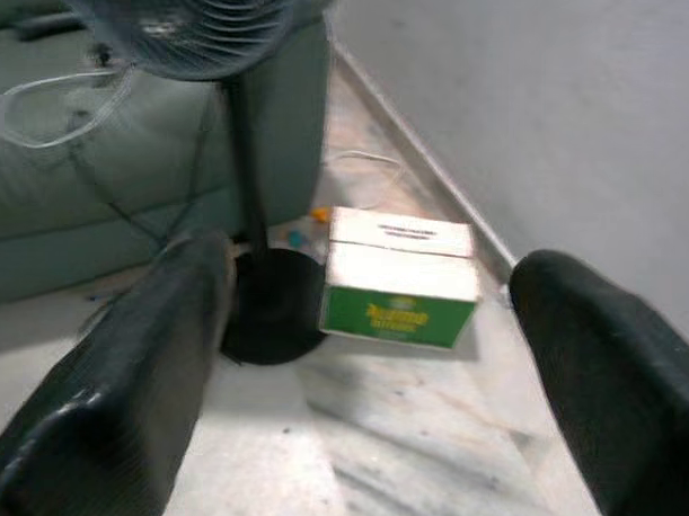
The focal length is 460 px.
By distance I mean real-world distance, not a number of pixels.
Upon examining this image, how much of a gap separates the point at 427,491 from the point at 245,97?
0.68 meters

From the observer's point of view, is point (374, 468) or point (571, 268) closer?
point (571, 268)

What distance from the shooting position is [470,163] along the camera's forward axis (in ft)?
3.32

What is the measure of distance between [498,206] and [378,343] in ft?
1.25

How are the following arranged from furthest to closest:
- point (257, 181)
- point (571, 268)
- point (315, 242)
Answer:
point (315, 242)
point (257, 181)
point (571, 268)

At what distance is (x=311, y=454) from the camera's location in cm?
78.3

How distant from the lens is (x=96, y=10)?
16.69 inches

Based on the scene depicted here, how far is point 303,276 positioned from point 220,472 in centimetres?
40.8

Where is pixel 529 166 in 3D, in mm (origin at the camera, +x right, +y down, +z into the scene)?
(348, -173, 853)

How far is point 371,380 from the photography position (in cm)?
87.0

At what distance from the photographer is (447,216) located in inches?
44.79

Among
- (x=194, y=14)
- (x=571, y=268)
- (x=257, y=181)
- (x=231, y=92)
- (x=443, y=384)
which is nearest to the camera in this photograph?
(x=571, y=268)

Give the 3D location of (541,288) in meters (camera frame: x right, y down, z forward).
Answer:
(0.038, 0.006, 0.088)

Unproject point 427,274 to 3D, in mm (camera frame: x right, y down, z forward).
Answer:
(151, 30, 823)

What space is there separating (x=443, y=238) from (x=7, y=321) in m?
0.87

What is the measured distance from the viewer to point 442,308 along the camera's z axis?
81.7 cm

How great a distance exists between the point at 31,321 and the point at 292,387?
539 millimetres

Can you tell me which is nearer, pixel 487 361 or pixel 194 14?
pixel 194 14

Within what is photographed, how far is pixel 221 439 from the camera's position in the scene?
791 millimetres

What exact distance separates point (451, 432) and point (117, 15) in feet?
2.56

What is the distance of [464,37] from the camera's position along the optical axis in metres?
0.92

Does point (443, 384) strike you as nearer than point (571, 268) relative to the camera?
No

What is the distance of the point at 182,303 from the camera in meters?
0.07
